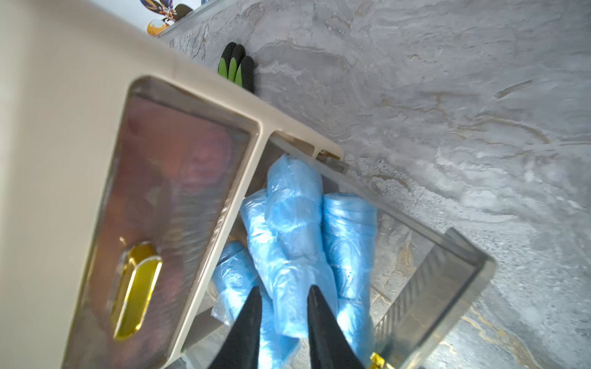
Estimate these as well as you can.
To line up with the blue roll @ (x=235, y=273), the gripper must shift left.
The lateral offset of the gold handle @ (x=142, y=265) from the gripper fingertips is 0.07 meters left.
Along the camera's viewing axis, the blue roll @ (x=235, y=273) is 0.18 meters out.
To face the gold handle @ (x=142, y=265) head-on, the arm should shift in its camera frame up.
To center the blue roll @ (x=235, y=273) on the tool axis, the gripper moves 0.05 meters left and 0.06 meters down.
